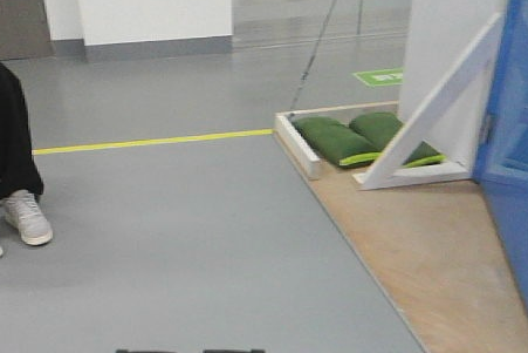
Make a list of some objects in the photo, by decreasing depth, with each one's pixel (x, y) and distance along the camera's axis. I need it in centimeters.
1. green sandbag: [379, 128], 235.7 cm
2. green sandbag: [329, 137], 230.8 cm
3. white wooden block: [448, 170], 211.1 cm
4. white sneaker: [22, 211], 191.4 cm

